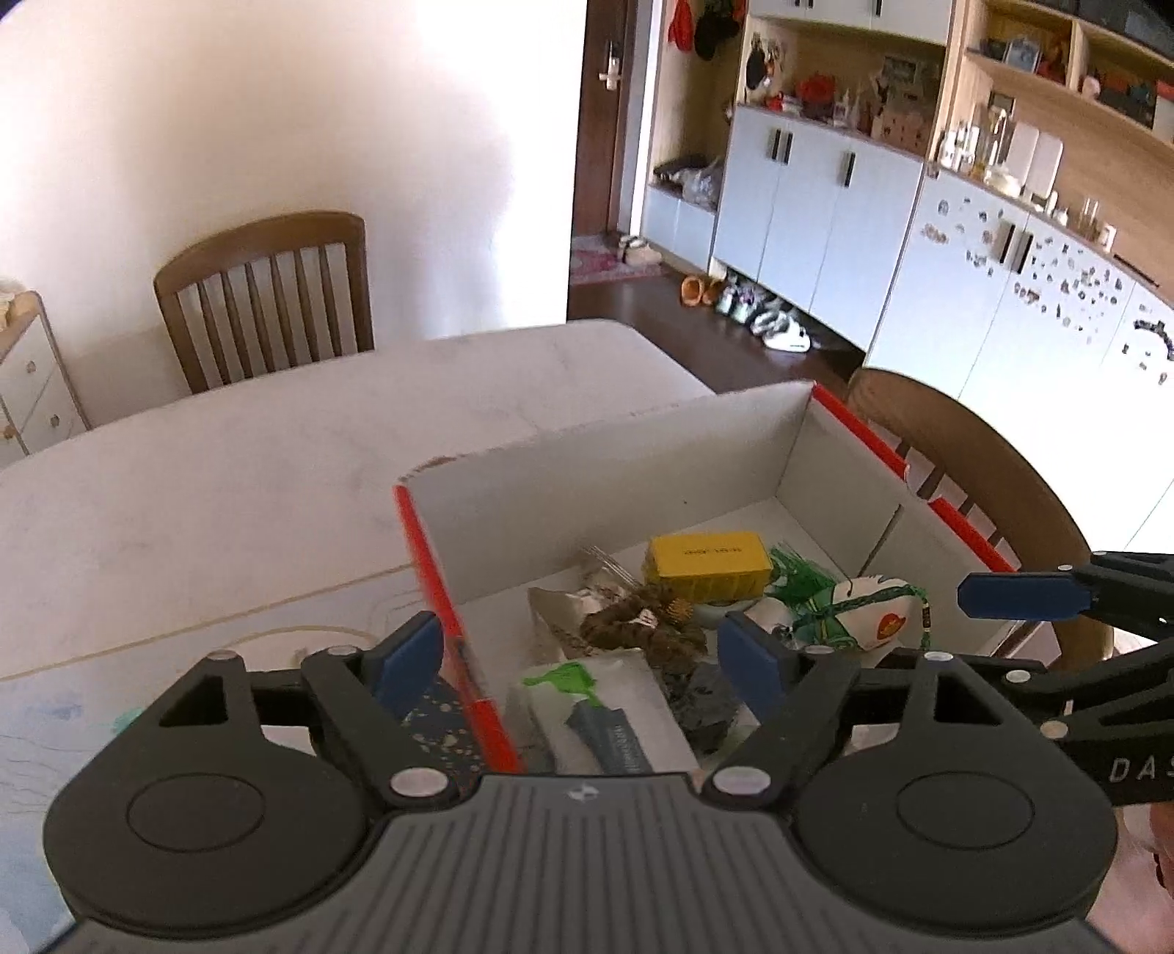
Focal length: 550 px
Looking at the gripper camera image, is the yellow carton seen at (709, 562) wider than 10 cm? no
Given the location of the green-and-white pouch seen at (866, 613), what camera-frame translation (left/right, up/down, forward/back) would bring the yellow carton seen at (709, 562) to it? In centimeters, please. right by 8.4 cm, then down by 2.7 cm, then back by 3.9 cm
